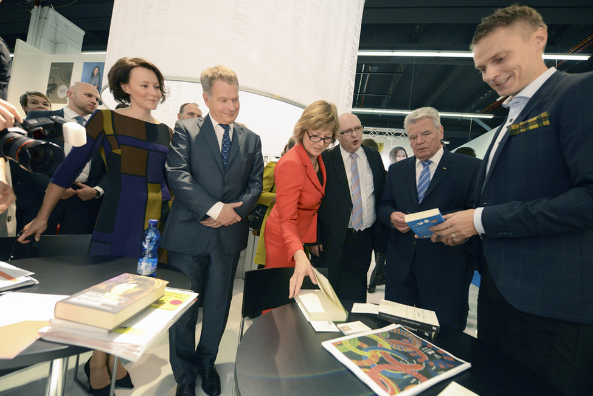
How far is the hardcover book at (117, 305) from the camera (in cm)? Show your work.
Opposite edges: (66, 320), (163, 280)
Physical size ≈ 24.6 cm
Size in the image = √((163 - 66)² + (320 - 280)²) = 105 px
Focal length ≈ 280 px
Distance = focal length × physical size / size in the image = 280 × 24.6 / 105 = 65.6 cm
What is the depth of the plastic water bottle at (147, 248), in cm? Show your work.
Opposite edges: (154, 219), (145, 276)
Physical size ≈ 25.4 cm
Size in the image = √((154 - 145)² + (276 - 219)²) = 58 px
Distance = focal length × physical size / size in the image = 280 × 25.4 / 58 = 122.6 cm
